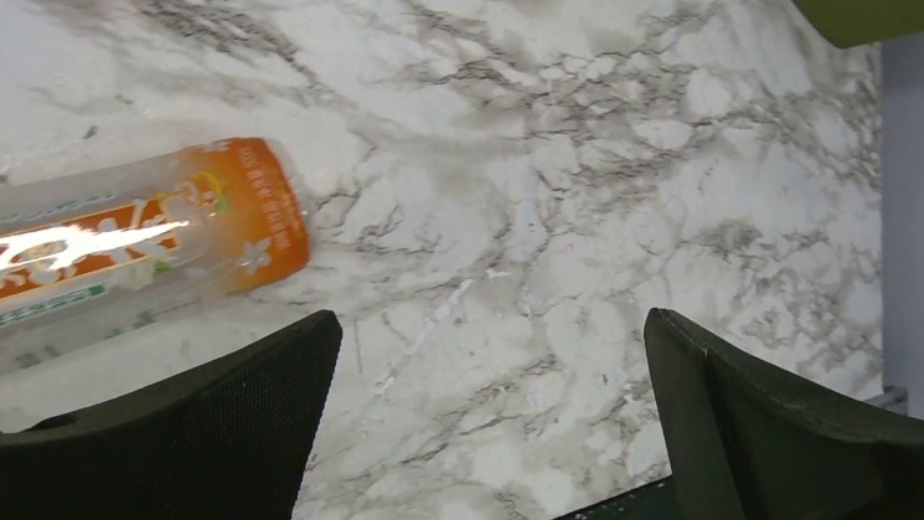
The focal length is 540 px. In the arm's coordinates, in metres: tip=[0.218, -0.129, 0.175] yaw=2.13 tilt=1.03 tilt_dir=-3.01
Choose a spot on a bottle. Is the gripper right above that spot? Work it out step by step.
Bottle: at (127, 242)
Spot straight below the gripper: (321, 293)
Offset right in the picture ~ -0.084 m
Offset up in the picture ~ 0.023 m
Picture right, in the arm's axes = (cos(yaw), sin(yaw)) = (cos(2.13), sin(2.13)) = (-0.531, 0.848)
Picture up, in the arm's axes = (-sin(yaw), cos(yaw)) = (-0.848, -0.531)
Move = offset right * picture right + offset up * picture up = -0.084 * (-0.531, 0.848) + 0.023 * (-0.848, -0.531) = (0.025, -0.083) m
Goal = tip + move = (0.218, -0.129) + (0.025, -0.083) = (0.243, -0.212) m
Distance to move = sqrt(0.025**2 + (-0.083)**2) = 0.087 m
Lined up (within 0.02 m)? 0.087 >= 0.02, so no
